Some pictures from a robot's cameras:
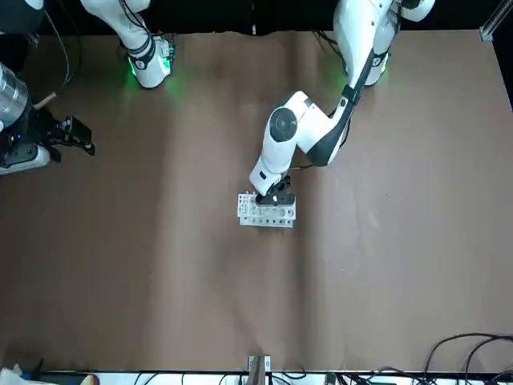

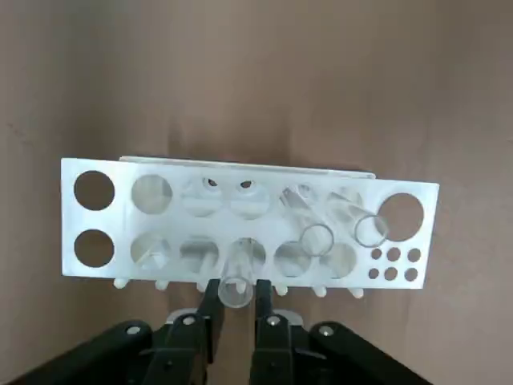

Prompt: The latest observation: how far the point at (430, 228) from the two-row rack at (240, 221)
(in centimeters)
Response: 11.5

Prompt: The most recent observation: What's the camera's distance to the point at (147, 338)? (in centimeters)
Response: 10.6

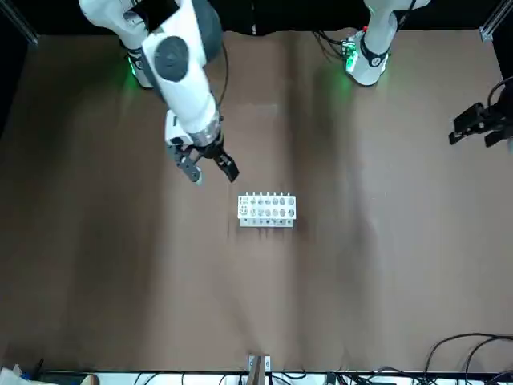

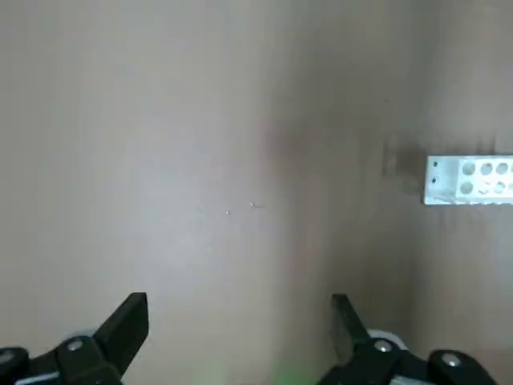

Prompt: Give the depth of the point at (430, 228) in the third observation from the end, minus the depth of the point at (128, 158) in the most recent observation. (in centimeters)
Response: -40.6

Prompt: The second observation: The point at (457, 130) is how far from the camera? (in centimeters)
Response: 28.0

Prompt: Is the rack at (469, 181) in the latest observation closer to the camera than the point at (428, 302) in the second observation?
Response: no

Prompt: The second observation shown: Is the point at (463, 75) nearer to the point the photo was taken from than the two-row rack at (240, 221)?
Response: no

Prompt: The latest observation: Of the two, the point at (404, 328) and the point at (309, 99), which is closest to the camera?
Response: point at (309, 99)

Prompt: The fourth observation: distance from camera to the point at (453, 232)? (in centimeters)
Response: 66.4

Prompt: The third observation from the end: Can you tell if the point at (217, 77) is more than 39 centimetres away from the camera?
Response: no

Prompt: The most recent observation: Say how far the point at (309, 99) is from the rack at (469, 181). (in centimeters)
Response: 32.3

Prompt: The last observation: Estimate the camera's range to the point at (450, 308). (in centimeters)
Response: 69.9

